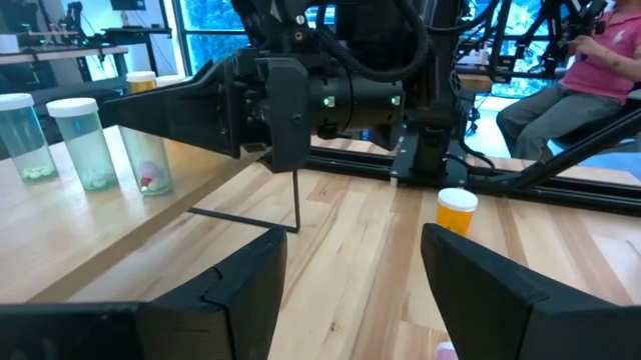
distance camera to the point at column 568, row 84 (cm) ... 177
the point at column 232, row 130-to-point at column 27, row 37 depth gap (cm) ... 233
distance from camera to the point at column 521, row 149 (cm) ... 188
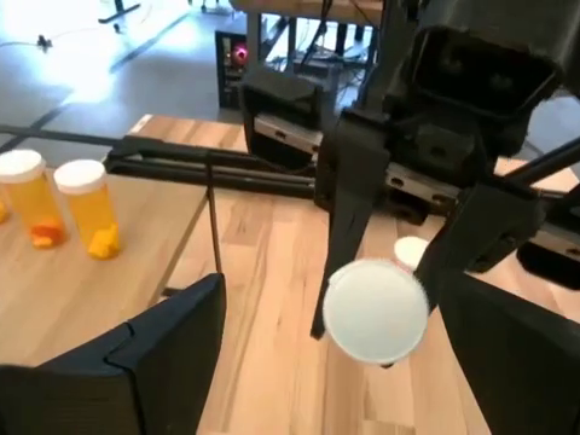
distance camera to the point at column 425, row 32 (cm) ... 13
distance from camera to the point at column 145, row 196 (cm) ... 31
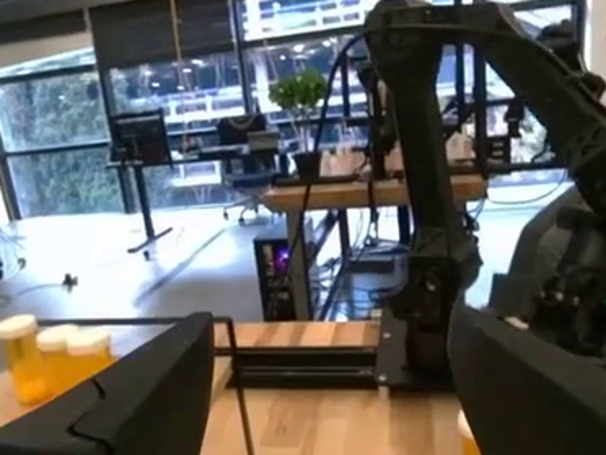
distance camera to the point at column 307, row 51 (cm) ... 424
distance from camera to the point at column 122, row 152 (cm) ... 416
